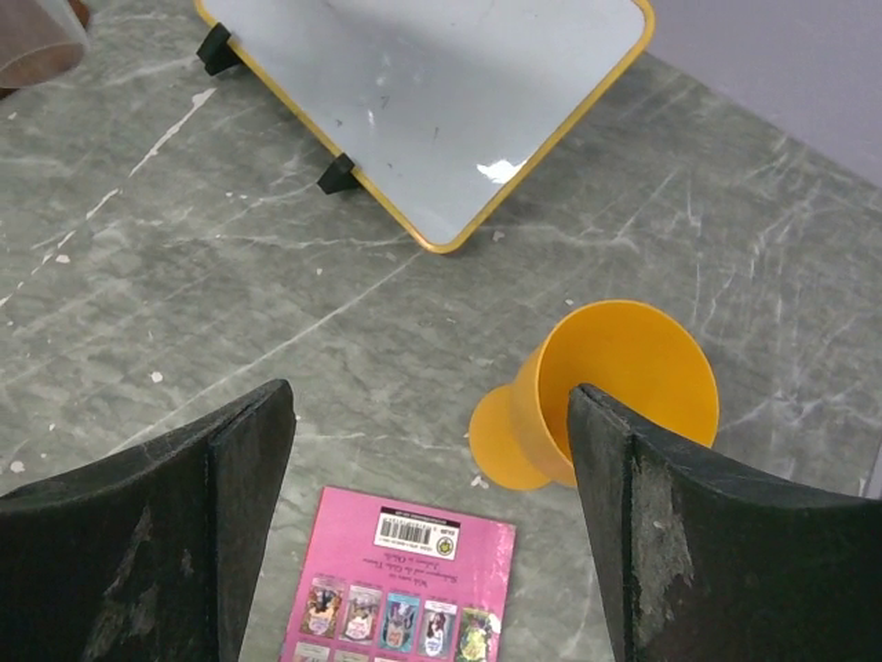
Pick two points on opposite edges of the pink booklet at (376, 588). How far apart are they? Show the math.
Real size ≈ 12.7 cm
Opposite edges: (302, 573), (501, 614)
Size in the image = sqrt((501 - 302)^2 + (614 - 573)^2) = 203 px
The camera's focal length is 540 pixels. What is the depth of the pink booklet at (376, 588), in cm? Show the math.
Distance from the camera = focal length * real size / size in the image = 540 * 12.7 / 203 = 33.8 cm
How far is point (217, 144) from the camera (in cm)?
42.0
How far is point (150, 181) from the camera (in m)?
0.40
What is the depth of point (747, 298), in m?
0.44
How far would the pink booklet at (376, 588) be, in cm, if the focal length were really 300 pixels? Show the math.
Distance from the camera = focal length * real size / size in the image = 300 * 12.7 / 203 = 18.8 cm
